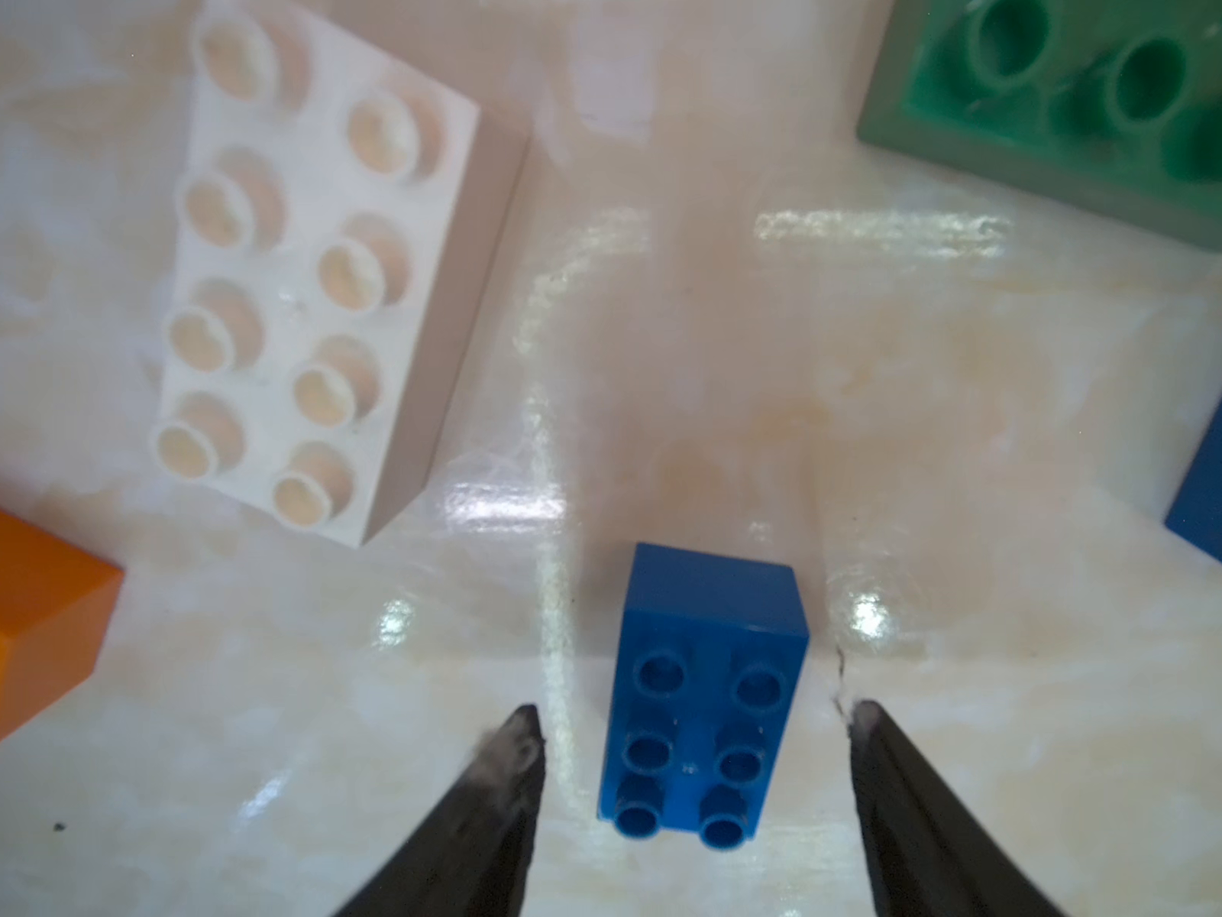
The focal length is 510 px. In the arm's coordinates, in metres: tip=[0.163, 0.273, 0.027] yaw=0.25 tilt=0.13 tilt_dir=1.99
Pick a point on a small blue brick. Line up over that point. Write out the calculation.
Small blue brick: at (704, 698)
Going straight down, the gripper lands at: (688, 744)
Offset right in the picture: about 0.003 m
Offset up in the picture: about 0.016 m
Picture right, in the arm's axes = (cos(yaw), sin(yaw)) = (cos(0.25), sin(0.25)) = (0.969, 0.247)
Picture up, in the arm's axes = (-sin(yaw), cos(yaw)) = (-0.247, 0.969)
Move = offset right * picture right + offset up * picture up = 0.003 * (0.969, 0.247) + 0.016 * (-0.247, 0.969) = (-0.001, 0.016) m
Target = tip + move = (0.163, 0.273) + (-0.001, 0.016) = (0.162, 0.289) m
Length of the move = sqrt((-0.001)^2 + 0.016^2) = 0.016 m
Already lined up (within 0.02 m)? 0.016 < 0.02, so yes
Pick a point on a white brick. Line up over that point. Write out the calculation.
White brick: at (312, 270)
Going straight down, the gripper lands at: (688, 744)
Offset right in the picture: about -0.050 m
Offset up in the picture: about 0.077 m
Picture right, in the arm's axes = (cos(yaw), sin(yaw)) = (cos(0.25), sin(0.25)) = (0.969, 0.247)
Picture up, in the arm's axes = (-sin(yaw), cos(yaw)) = (-0.247, 0.969)
Move = offset right * picture right + offset up * picture up = -0.050 * (0.969, 0.247) + 0.077 * (-0.247, 0.969) = (-0.067, 0.062) m
Target = tip + move = (0.163, 0.273) + (-0.067, 0.062) = (0.096, 0.335) m
Length of the move = sqrt((-0.067)^2 + 0.062^2) = 0.091 m
Already lined up (within 0.02 m)? 0.091 >= 0.02, so no
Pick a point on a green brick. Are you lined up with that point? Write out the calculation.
Green brick: at (1193, 111)
Going straight down, the gripper lands at: (688, 744)
Offset right in the picture: about 0.060 m
Offset up in the picture: about 0.095 m
Picture right, in the arm's axes = (cos(yaw), sin(yaw)) = (cos(0.25), sin(0.25)) = (0.969, 0.247)
Picture up, in the arm's axes = (-sin(yaw), cos(yaw)) = (-0.247, 0.969)
Move = offset right * picture right + offset up * picture up = 0.060 * (0.969, 0.247) + 0.095 * (-0.247, 0.969) = (0.035, 0.107) m
Target = tip + move = (0.163, 0.273) + (0.035, 0.107) = (0.198, 0.380) m
Length of the move = sqrt(0.035^2 + 0.107^2) = 0.113 m
Lined up (within 0.02 m)? 0.113 >= 0.02, so no
